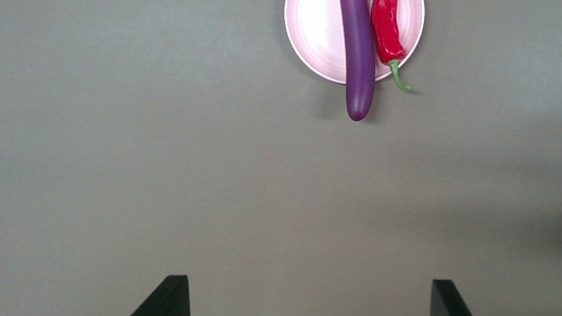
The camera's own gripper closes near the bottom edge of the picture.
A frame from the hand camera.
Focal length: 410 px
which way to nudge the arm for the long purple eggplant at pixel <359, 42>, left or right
Right.
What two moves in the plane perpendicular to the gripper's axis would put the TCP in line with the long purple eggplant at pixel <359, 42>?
Right 4.1 centimeters, up 16.9 centimeters.
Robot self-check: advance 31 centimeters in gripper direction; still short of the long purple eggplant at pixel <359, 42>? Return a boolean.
True
